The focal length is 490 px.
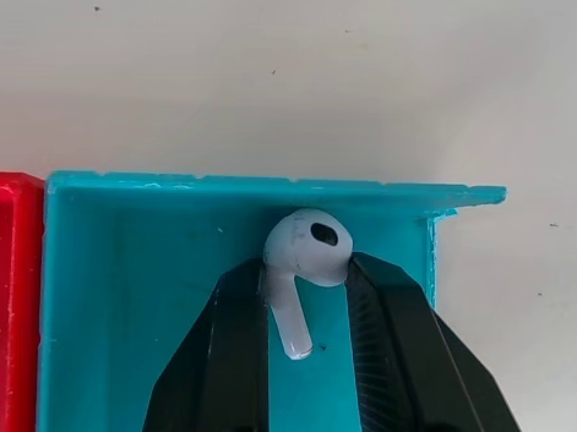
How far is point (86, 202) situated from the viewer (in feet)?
0.274

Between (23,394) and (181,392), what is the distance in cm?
2.9

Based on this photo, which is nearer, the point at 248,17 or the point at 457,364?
the point at 457,364

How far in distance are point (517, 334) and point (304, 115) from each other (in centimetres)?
7.6

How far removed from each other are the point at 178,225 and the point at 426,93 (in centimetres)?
6.7

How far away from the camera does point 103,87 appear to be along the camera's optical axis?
0.359 feet

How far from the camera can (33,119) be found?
0.353 ft

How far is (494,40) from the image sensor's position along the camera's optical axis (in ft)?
0.399

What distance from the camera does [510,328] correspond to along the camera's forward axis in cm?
12.0

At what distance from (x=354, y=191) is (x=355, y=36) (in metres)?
0.057

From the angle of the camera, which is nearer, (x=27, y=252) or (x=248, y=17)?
(x=27, y=252)

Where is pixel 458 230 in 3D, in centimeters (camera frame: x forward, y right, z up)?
(11.9, 4.2, -0.4)

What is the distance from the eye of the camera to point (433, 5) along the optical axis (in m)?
0.120

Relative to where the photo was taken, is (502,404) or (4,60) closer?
(502,404)

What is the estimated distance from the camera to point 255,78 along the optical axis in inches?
4.47

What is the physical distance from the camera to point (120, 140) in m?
0.109

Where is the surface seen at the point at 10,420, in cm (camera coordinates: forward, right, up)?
(7.1, -4.3, -3.1)
